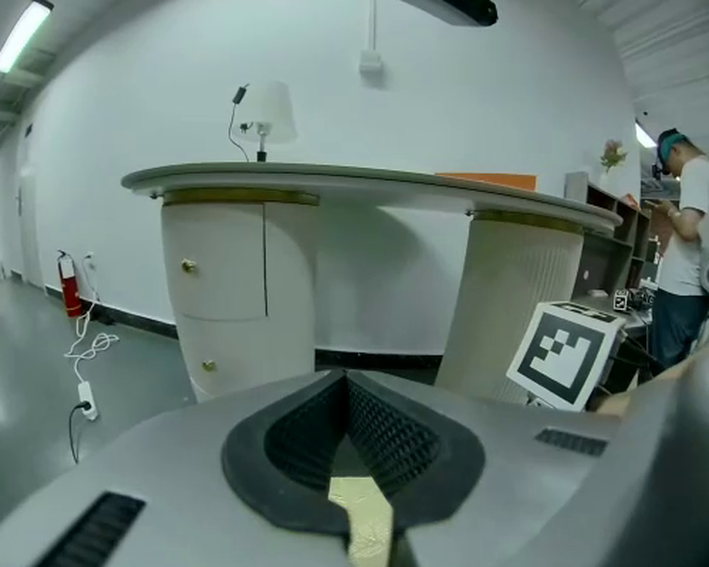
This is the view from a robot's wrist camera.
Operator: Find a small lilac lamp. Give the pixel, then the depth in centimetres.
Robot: Not visible.
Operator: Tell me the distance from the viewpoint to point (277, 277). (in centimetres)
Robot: Approximately 41.0 centimeters.
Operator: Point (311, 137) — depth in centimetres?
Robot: Approximately 71.4 centimeters.
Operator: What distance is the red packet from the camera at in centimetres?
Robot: No red packet in view.
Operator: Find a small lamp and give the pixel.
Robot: (264, 118)
